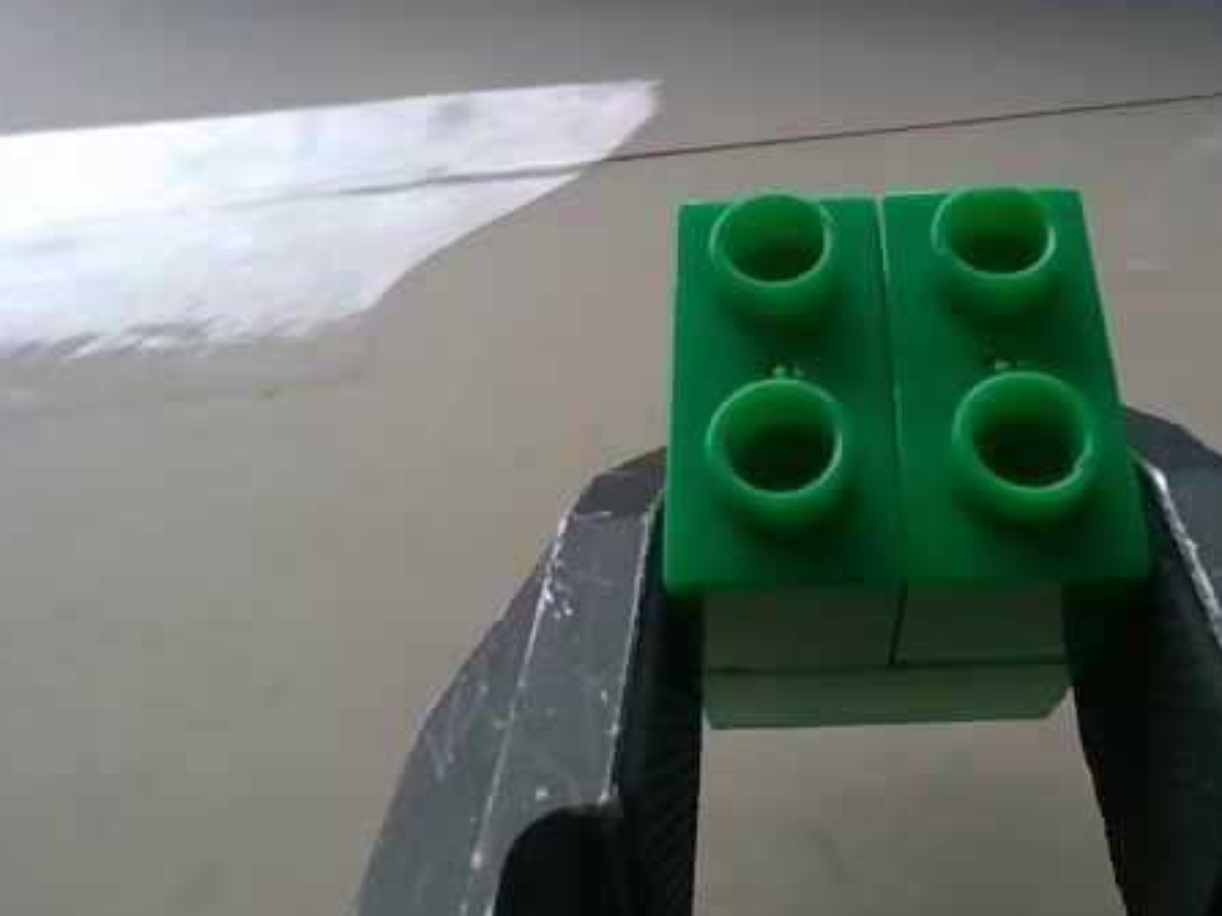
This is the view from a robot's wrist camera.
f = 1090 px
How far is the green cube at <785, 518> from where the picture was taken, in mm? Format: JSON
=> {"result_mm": 69}
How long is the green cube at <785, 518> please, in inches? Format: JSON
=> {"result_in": 1.4}
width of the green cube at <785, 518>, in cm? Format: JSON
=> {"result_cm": 1.5}
